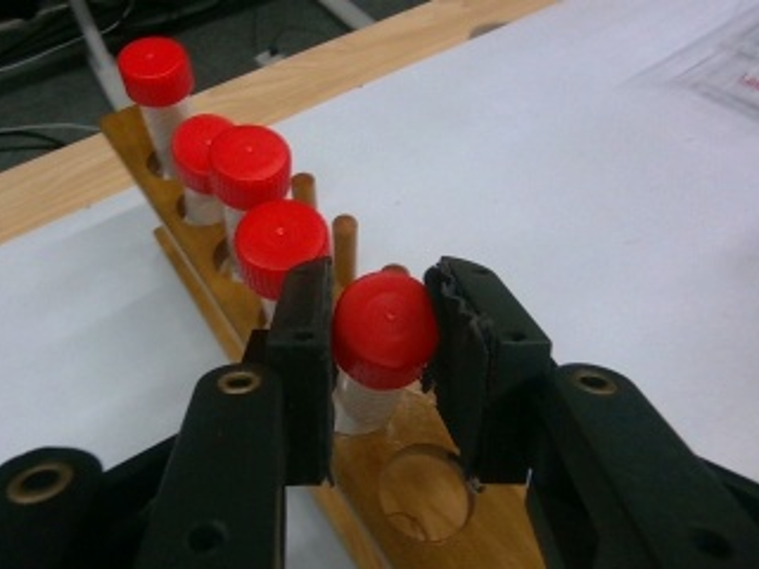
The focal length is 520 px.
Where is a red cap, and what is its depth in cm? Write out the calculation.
Position in the image: (383, 314)
Opposite edges: (385, 271), (385, 387)
Apparent size = 387 - 271 = 116 px
Actual size ~ 2.0 cm
Distance = focal length * actual size / apparent size = 520 * 2.0 / 116 = 9.0 cm
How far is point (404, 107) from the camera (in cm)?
35.0
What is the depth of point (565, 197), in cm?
29.4
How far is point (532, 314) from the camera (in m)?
0.250
